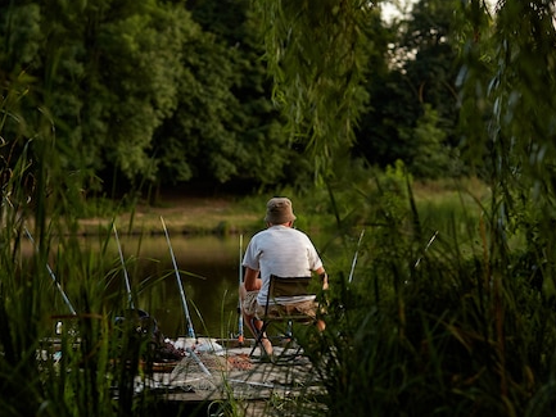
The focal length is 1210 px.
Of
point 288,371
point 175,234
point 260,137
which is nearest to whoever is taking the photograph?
point 288,371

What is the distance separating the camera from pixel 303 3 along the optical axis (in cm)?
344

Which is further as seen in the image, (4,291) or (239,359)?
(239,359)

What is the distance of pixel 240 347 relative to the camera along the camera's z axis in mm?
7228

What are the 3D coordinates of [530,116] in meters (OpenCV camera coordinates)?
(0.61, -0.22, 2.91)

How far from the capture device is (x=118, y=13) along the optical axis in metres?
27.0

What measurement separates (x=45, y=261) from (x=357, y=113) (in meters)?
1.25

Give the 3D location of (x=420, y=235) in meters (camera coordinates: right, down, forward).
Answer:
(0.32, 0.06, 2.73)

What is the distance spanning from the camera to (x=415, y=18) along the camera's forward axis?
1553 inches

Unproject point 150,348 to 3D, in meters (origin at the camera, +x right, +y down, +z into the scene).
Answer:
(-0.32, 0.35, 3.00)

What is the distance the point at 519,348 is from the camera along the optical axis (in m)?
2.56

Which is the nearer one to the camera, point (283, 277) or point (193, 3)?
point (283, 277)

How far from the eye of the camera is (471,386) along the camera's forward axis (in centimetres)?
254

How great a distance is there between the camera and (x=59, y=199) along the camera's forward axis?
2.82 meters

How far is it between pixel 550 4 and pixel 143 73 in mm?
23292

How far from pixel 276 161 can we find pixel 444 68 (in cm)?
820

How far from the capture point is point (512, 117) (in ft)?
9.63

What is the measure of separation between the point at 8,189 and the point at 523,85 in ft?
4.65

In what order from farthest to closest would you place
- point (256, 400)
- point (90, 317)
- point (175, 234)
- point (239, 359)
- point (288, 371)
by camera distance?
point (175, 234), point (239, 359), point (256, 400), point (288, 371), point (90, 317)

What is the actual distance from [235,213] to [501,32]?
78.5 ft

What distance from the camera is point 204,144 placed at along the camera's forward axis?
30679 millimetres

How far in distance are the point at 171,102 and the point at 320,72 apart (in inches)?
958

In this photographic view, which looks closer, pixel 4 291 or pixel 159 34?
pixel 4 291
